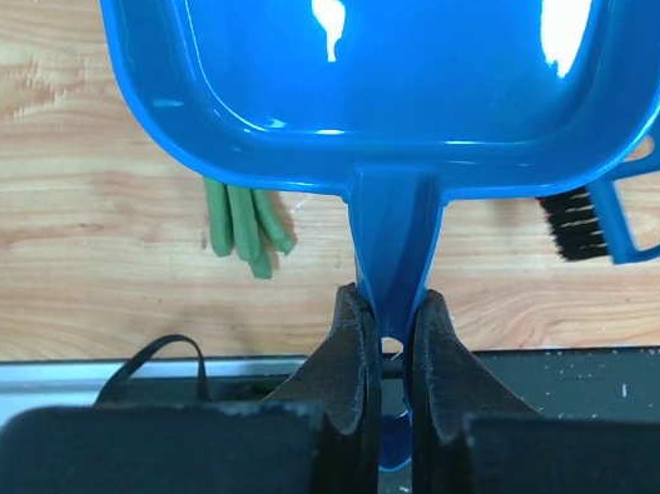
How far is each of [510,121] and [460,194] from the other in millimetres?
27

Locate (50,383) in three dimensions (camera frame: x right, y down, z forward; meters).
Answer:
(-0.175, 0.086, 0.370)

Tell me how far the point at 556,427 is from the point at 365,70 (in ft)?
0.366

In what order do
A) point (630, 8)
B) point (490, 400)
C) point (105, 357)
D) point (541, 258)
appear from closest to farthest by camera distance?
1. point (490, 400)
2. point (630, 8)
3. point (541, 258)
4. point (105, 357)

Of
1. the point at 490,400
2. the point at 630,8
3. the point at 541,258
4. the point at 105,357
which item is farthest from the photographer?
the point at 105,357

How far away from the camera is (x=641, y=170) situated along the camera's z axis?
0.207 m

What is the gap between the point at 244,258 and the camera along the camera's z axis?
0.314 m

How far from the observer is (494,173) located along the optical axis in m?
0.122

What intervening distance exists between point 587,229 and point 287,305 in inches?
7.39

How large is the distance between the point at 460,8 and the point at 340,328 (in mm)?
77

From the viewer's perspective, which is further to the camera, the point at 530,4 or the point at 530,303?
the point at 530,303

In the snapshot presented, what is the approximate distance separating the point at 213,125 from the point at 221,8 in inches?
1.06

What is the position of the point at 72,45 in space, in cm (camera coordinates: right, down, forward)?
(-14.8, -11.8, 33.4)

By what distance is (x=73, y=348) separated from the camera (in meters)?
0.365

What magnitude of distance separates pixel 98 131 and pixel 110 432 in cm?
34.0

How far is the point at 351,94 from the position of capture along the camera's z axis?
0.132m

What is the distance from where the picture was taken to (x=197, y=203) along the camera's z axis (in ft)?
1.128

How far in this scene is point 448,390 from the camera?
0.263ft

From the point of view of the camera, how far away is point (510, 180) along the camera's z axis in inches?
4.64

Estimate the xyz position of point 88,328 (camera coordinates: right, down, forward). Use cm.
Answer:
(-15.0, 5.1, 36.3)

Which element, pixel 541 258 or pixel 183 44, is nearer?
pixel 183 44

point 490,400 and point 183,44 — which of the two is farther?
point 183,44

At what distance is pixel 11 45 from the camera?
0.337 m
